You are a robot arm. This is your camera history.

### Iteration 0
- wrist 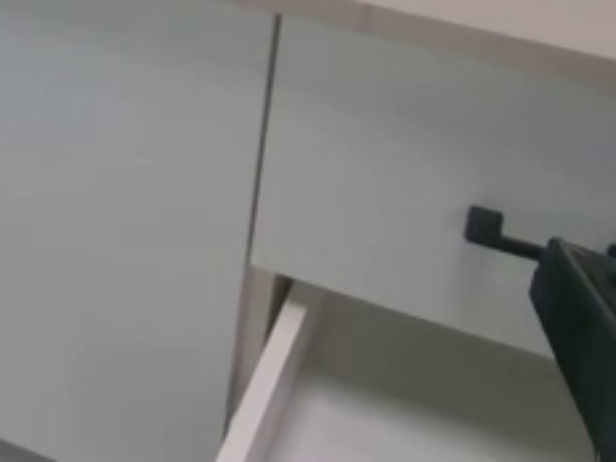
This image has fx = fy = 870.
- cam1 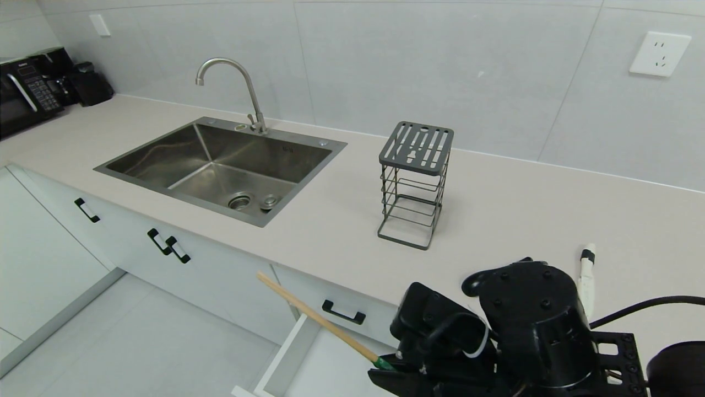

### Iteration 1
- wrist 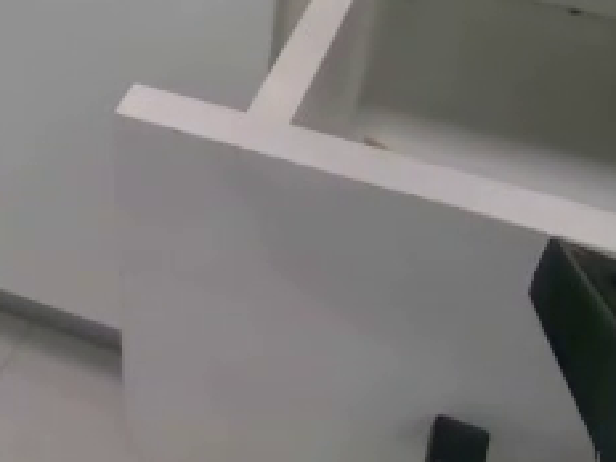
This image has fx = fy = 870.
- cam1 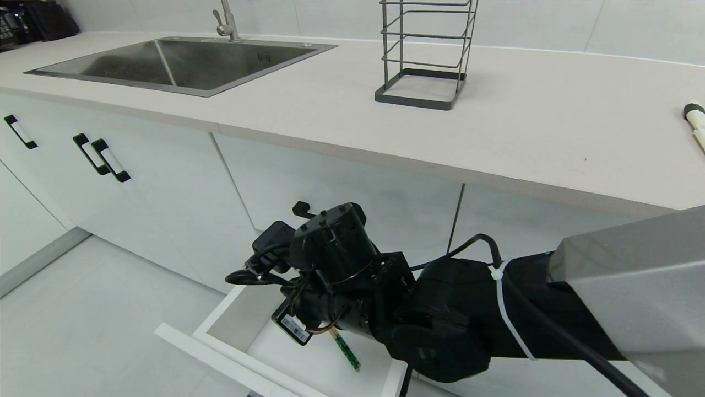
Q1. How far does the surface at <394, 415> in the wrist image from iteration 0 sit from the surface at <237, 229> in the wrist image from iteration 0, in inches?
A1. 10.0 inches.

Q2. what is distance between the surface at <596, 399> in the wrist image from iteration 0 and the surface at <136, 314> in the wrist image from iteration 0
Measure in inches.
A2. 23.5 inches.

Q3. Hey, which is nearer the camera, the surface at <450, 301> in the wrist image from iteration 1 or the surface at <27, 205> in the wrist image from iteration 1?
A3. The surface at <450, 301> in the wrist image from iteration 1.

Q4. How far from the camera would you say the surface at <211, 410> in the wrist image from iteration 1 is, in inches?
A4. 14.3 inches.

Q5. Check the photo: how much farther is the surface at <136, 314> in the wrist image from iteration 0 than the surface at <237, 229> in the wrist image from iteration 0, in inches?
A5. 3.6 inches.

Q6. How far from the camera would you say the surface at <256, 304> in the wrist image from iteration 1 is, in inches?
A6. 12.4 inches.

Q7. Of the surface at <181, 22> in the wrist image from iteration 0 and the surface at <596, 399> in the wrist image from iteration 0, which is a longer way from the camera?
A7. The surface at <181, 22> in the wrist image from iteration 0.

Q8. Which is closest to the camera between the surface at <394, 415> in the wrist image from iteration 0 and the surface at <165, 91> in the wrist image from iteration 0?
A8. The surface at <165, 91> in the wrist image from iteration 0.

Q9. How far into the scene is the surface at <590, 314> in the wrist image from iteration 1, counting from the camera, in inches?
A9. 4.8 inches.

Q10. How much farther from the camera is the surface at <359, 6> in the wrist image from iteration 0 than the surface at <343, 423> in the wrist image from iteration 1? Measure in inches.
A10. 3.8 inches.

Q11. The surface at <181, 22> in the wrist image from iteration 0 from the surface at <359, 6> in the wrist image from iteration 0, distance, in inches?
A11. 4.1 inches.

